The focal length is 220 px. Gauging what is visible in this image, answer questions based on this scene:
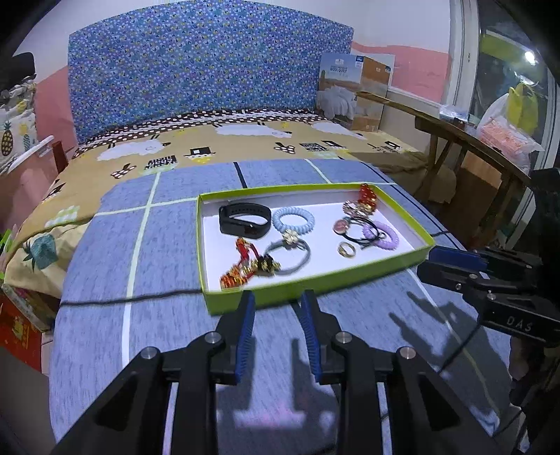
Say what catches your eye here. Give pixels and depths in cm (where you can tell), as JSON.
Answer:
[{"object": "black band", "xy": [245, 218]}, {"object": "shallow green-rimmed tray", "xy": [314, 282], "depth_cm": 17.9}, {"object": "cardboard box", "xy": [356, 95], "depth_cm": 55.5}, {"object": "gold ring", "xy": [347, 249]}, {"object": "light blue coil tie", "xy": [293, 219]}, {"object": "red cord charm", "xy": [245, 260]}]

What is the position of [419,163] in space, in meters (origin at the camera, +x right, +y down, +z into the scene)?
(0.661, -0.359, 0.790)

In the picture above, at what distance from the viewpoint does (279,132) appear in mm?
910

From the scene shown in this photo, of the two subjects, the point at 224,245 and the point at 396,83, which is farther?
the point at 396,83

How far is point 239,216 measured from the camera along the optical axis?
0.919 feet

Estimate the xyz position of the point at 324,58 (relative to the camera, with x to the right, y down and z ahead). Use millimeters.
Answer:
(331, -1258, 1058)

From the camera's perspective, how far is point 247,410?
11.5cm

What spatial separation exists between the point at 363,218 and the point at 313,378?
220 mm

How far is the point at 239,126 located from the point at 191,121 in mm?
305

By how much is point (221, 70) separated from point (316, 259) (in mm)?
1348

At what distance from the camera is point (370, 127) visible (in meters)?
1.20

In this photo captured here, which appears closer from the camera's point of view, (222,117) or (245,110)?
(222,117)

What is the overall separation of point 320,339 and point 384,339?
0.423 ft

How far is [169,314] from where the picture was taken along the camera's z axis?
0.544ft

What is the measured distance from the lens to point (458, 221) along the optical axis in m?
0.92

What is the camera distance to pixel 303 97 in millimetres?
1304

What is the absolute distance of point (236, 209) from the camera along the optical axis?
0.27 m

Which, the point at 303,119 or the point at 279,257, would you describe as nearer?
the point at 279,257
